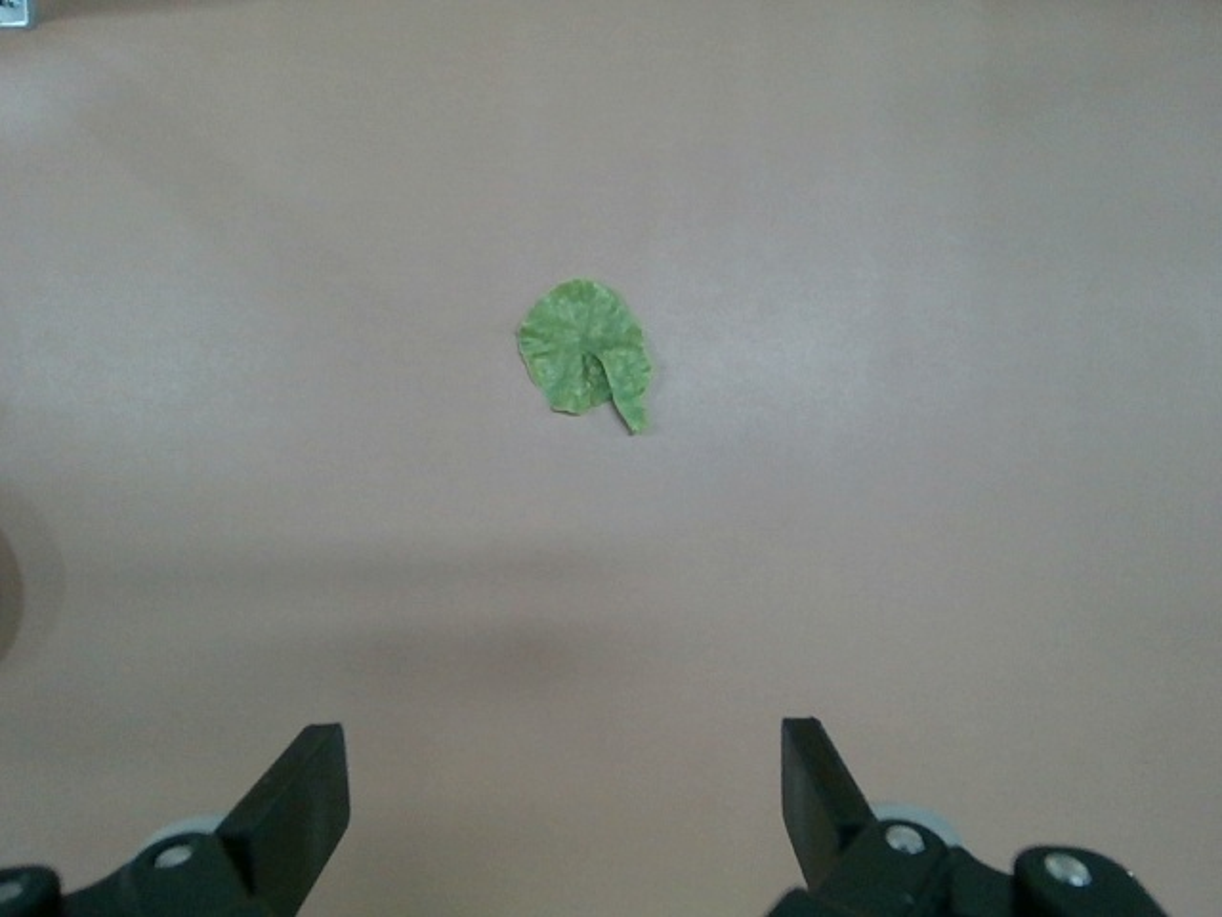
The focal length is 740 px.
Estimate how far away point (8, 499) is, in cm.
66.7
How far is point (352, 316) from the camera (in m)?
0.655
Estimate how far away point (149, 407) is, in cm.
66.2
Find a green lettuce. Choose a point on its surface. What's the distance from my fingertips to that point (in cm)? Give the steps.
Where the fingertips would meet: at (566, 730), depth ≈ 16.4 cm
Green lettuce: at (590, 354), depth ≈ 65.0 cm
Ahead = object depth - fingertip depth = 65.0 - 16.4 = 48.6 cm
Right of the fingertips ≈ -1.1 cm
Down from the fingertips ≈ -15.4 cm
Total distance = √(ahead² + right² + down²) = √(48.6² + (-1.1)² + (-15.4)²) = 51.0 cm
